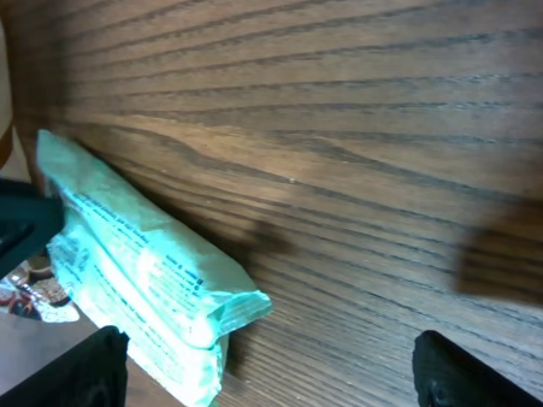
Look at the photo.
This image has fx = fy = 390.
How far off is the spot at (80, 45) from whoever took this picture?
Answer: About 15.9 centimetres
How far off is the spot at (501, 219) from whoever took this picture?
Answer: About 9.3 centimetres
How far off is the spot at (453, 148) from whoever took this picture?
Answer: About 9.4 centimetres
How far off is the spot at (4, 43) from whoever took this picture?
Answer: About 18.4 centimetres
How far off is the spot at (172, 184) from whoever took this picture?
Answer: About 15.5 centimetres
